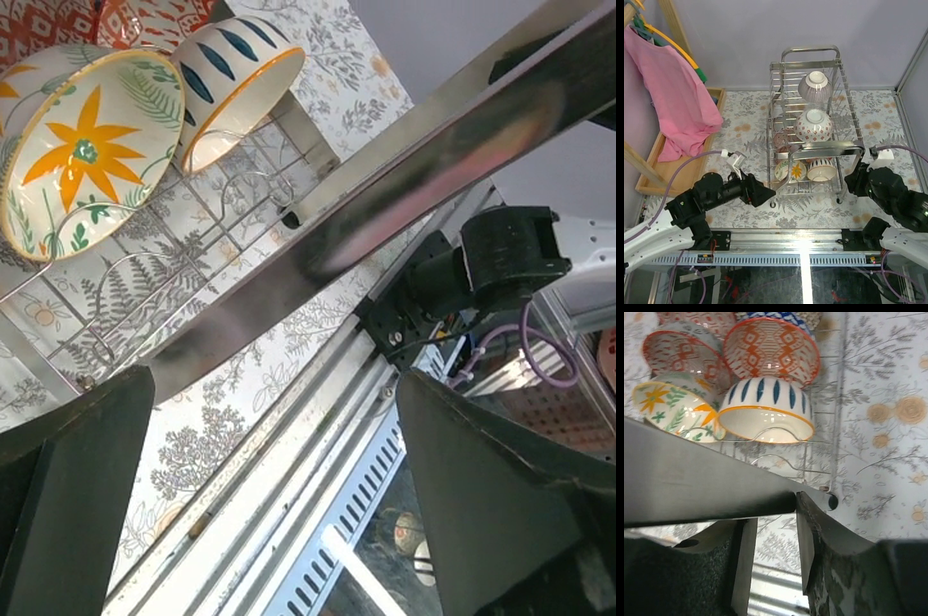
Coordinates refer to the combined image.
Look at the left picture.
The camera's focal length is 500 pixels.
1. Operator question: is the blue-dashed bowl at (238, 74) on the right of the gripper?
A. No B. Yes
A
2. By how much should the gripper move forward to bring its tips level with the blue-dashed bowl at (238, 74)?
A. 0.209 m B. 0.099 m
A
